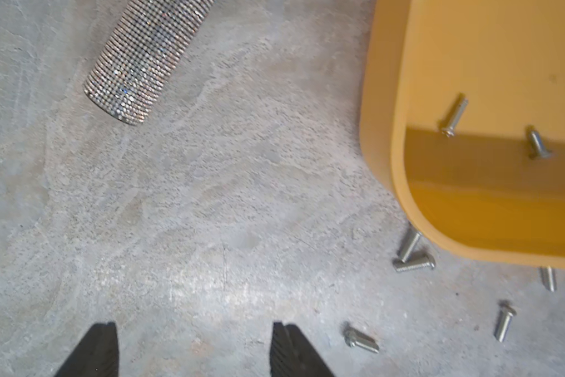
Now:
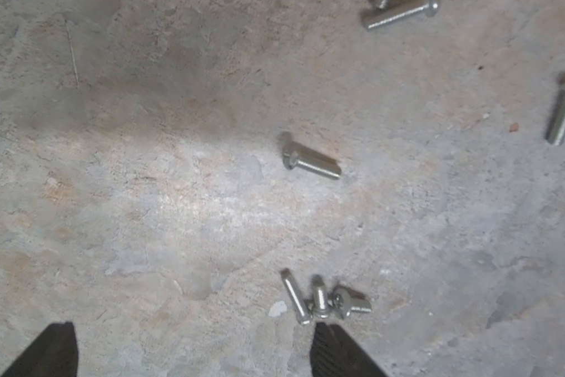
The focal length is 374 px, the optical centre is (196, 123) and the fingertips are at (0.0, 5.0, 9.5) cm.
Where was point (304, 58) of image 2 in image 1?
[359, 280]
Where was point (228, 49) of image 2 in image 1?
[316, 272]
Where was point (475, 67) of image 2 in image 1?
[454, 293]
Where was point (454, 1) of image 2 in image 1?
[442, 259]
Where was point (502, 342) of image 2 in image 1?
out of view
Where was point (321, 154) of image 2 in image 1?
[366, 336]
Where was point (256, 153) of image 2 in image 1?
[327, 332]
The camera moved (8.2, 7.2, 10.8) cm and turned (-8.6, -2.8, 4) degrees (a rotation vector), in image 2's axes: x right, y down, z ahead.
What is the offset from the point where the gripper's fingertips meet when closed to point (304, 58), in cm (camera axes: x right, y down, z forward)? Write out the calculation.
Same point in image 1: (359, 280)
Lens distortion: small, but non-square pixels can throw off triangulation
Depth ≈ 13.8 cm
Right of the camera = (x − centre x) × depth ÷ focal length = (304 − 196) × 13.8 ÷ 374 = 4.0 cm
Down from the camera = (y − centre y) × depth ÷ focal length = (58 − 123) × 13.8 ÷ 374 = -2.4 cm
From the fingertips = (right, down, depth) − fingertips = (4.0, -2.4, 13.8) − (0.0, 5.0, 9.5) = (4.0, -7.4, 4.3) cm
If I closed now, would that point be between the fingertips? no
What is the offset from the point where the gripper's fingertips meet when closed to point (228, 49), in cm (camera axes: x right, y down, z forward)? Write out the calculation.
Same point in image 1: (316, 272)
Lens distortion: small, but non-square pixels can throw off triangulation
Depth ≈ 13.8 cm
Right of the camera ≈ 1.2 cm
Down from the camera ≈ -2.5 cm
From the fingertips = (right, down, depth) − fingertips = (1.2, -2.5, 13.8) − (0.0, 5.0, 9.5) = (1.2, -7.5, 4.3) cm
If I closed now, would that point be between the fingertips? no
